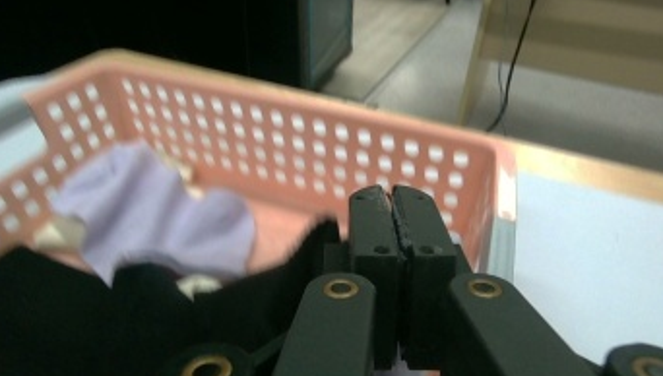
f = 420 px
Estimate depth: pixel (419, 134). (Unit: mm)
246 mm
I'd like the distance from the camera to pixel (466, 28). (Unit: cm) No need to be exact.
252 cm
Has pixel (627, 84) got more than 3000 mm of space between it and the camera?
no
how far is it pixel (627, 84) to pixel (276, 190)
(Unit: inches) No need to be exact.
53 in
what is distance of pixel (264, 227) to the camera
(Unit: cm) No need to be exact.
29 cm
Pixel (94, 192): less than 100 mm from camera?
no
